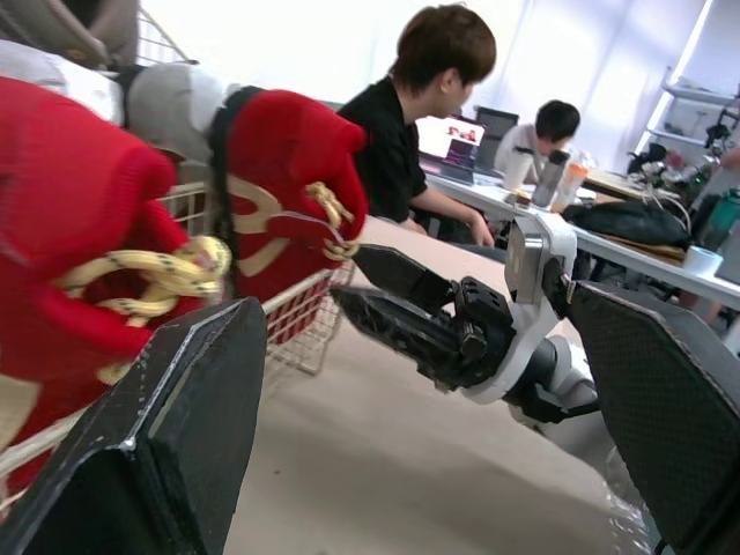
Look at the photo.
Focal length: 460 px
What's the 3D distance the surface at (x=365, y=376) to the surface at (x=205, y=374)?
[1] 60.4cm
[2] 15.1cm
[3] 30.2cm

[3] 30.2cm

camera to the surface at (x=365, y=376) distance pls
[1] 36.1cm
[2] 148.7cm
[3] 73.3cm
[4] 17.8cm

[1] 36.1cm

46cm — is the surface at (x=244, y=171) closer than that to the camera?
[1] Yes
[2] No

[1] Yes

